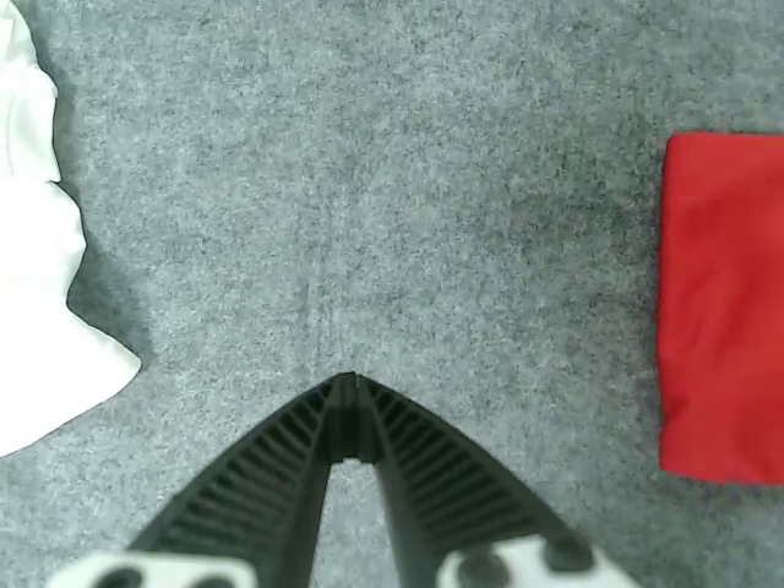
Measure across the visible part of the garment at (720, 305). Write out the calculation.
Physical span ~ 15.0 cm
Endpoints: (720, 135), (720, 480)
Span in pixels = 480 - 135 = 345 px
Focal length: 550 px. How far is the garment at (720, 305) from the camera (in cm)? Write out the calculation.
Depth = focal length * physical span / span in pixels = 550 * 15.0 / 345 = 23.9 cm
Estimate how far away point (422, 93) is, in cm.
25.6
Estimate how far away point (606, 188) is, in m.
0.251
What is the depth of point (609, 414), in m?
0.254
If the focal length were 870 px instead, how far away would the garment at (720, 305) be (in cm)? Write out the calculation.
Depth = focal length * physical span / span in pixels = 870 * 15.0 / 345 = 37.8 cm
